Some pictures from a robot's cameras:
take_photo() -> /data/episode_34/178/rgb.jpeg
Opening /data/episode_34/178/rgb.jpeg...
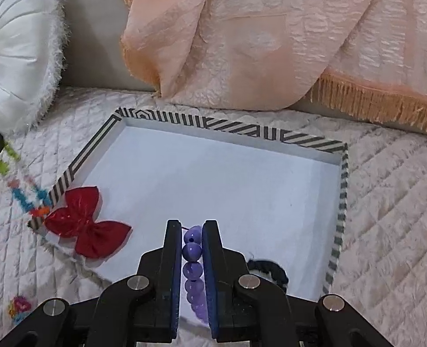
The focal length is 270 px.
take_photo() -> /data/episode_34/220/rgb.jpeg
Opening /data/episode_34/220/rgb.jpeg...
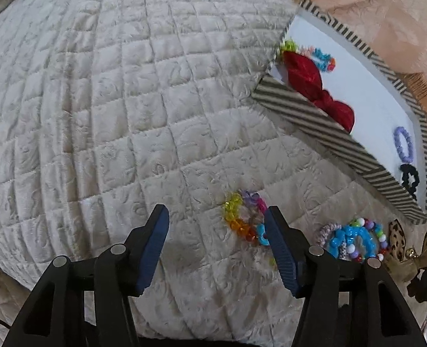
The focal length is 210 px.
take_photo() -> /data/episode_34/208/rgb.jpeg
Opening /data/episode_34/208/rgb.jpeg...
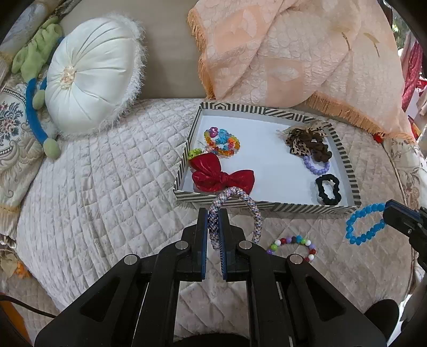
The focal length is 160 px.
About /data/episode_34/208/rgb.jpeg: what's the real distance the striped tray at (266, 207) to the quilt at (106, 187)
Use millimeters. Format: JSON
{"result_mm": 287}

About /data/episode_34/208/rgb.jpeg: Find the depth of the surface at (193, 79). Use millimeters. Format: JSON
{"result_mm": 416}

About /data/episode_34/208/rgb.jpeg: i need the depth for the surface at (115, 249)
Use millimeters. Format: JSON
{"result_mm": 207}

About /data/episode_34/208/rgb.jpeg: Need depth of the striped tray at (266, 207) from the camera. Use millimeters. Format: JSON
{"result_mm": 227}

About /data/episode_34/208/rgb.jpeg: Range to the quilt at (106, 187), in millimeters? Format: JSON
{"result_mm": 272}

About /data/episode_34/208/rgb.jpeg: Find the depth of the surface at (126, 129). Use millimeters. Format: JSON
{"result_mm": 363}

